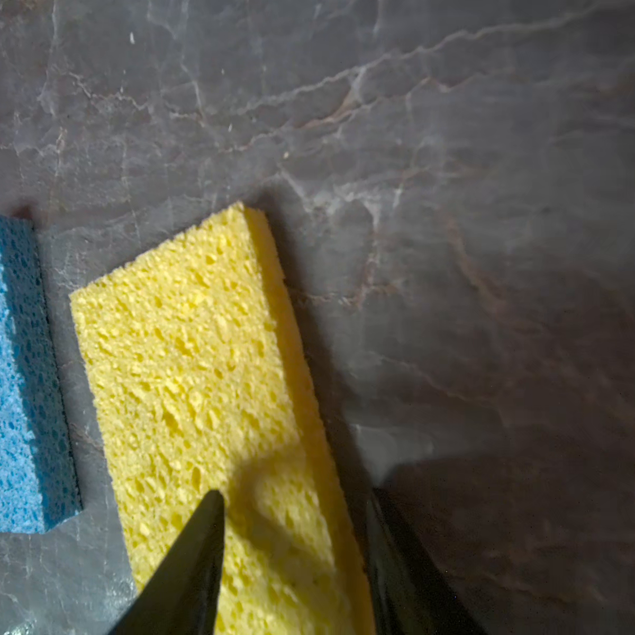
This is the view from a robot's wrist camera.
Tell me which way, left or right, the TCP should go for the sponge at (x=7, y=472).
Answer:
Left.
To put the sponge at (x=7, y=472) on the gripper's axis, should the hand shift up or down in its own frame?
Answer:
Down.
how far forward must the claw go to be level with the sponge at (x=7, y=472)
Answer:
About 4.2 cm.
